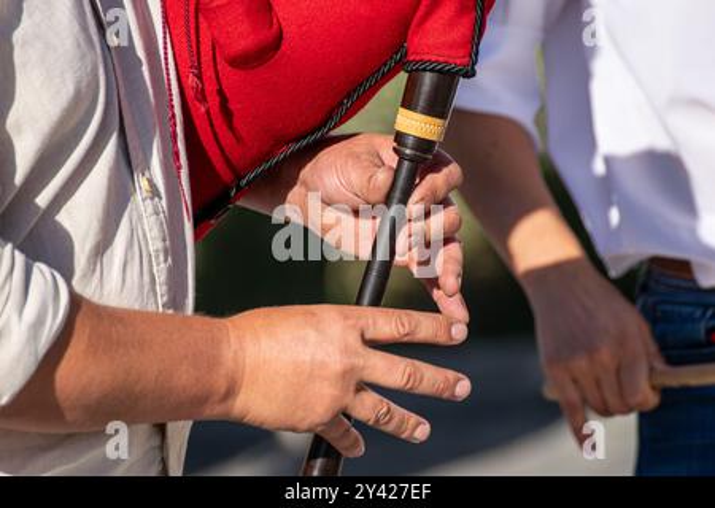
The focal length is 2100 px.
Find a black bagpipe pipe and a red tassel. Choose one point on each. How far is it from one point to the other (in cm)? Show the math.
Black bagpipe pipe: at (413, 157), depth ≈ 167.7 cm
Red tassel: at (197, 89), depth ≈ 166.0 cm
Gap across the image ≈ 17.9 cm
Depth gap = 167.7 − 166.0 = 1.7 cm
Total distance = √(gap across the image² + depth gap²) = √(17.9² + 1.7²) = 18.0 cm
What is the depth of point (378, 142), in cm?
180.8
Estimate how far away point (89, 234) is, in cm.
156.3
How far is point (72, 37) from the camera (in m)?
1.553
